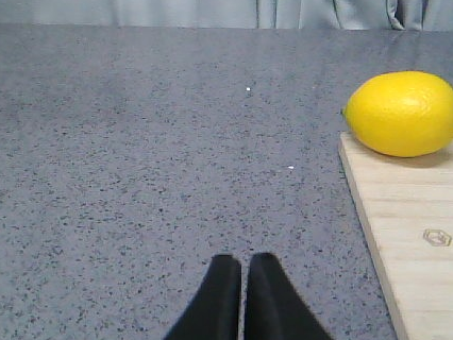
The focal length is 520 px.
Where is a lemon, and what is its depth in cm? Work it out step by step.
Location: (406, 114)
Endpoints: (385, 74), (425, 153)
Apparent span = sqrt((425 - 385)^2 + (153 - 74)^2) = 89 px
Actual span: about 6.8 cm
Depth = focal length * actual span / apparent span = 520 * 6.8 / 89 = 39.7 cm
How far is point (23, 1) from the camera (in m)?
0.708
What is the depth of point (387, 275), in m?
0.309
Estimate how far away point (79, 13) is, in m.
0.720
